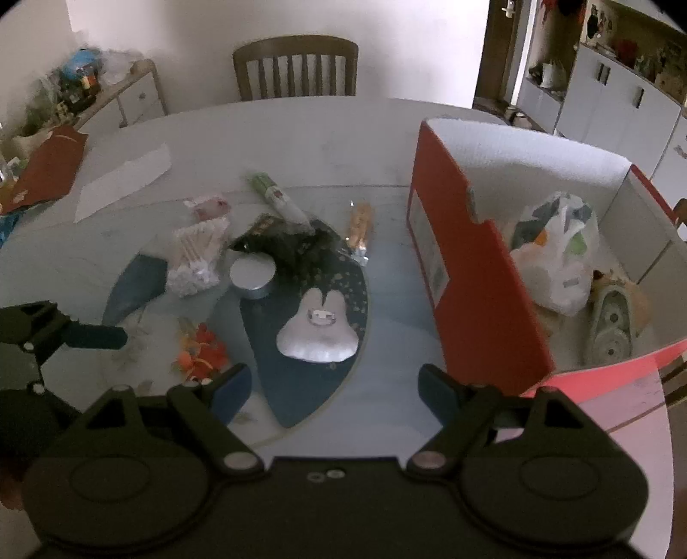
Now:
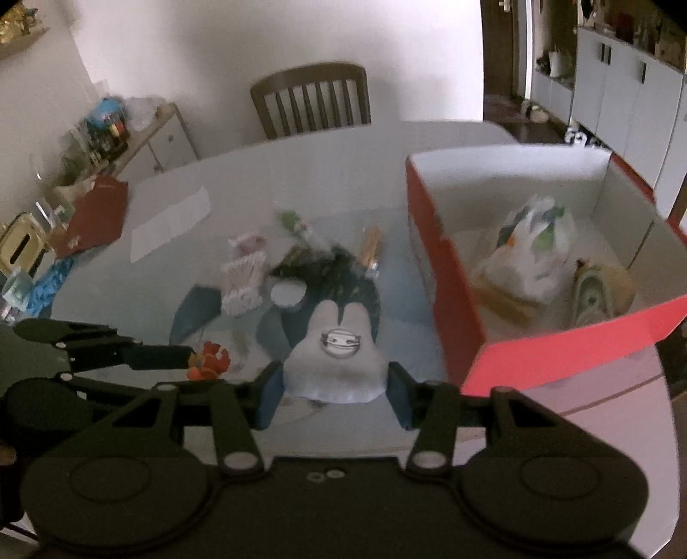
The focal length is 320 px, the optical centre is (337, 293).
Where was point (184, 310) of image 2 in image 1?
[123, 283]
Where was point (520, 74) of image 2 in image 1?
[510, 80]
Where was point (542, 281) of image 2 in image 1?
[570, 288]
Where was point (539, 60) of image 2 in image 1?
[531, 70]
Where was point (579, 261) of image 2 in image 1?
[595, 272]
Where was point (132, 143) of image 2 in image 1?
[101, 97]
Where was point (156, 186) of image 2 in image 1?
[116, 140]
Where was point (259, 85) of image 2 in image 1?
[243, 51]
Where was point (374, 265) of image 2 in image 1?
[362, 249]
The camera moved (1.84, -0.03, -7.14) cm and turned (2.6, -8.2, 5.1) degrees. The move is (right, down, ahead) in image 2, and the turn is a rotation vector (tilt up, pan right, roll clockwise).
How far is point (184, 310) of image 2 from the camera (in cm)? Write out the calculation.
Match in image 1: (123, 283)
Lens distortion: too large to triangulate
Estimated depth: about 36.4 cm
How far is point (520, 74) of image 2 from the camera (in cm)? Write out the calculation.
Match in image 1: (510, 80)
Lens distortion: too large to triangulate
Estimated depth: about 209.0 cm
